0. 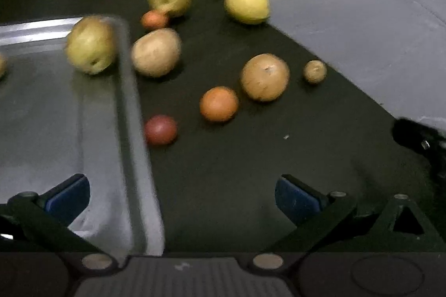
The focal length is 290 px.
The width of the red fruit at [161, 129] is three centimetres.
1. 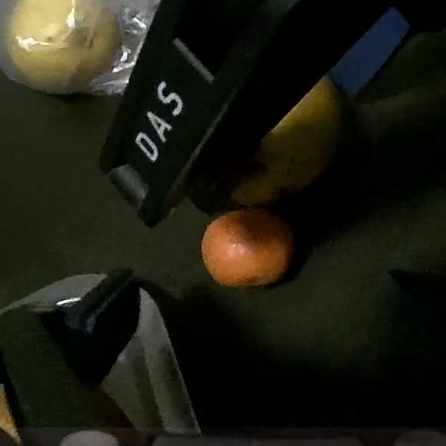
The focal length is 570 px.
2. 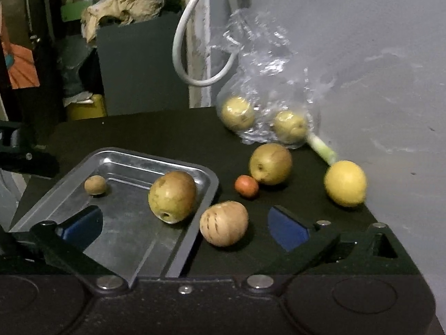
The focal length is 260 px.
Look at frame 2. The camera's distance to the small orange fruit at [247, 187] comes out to thirty centimetres.
